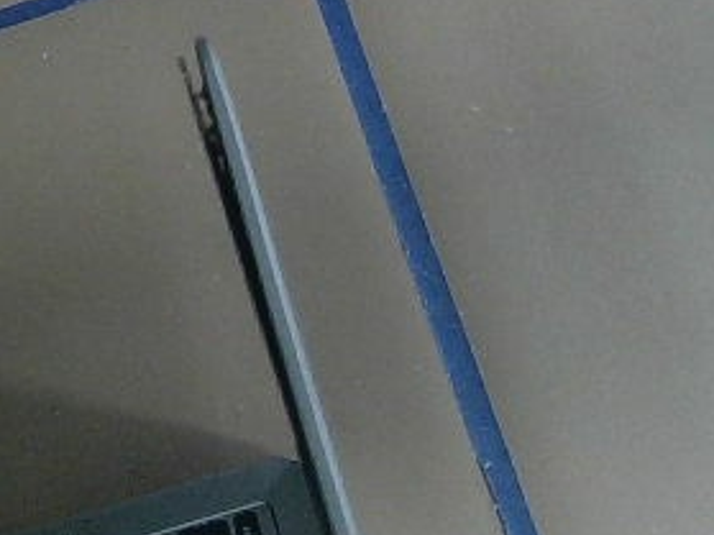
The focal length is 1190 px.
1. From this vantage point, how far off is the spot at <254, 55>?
45.2 centimetres
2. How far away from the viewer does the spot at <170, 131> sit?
43.9 centimetres
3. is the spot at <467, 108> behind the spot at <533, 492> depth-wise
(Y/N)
Y
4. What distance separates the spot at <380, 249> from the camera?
41.1 centimetres
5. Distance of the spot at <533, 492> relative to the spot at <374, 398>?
5.8 centimetres
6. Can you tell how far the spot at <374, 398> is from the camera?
38.6 centimetres
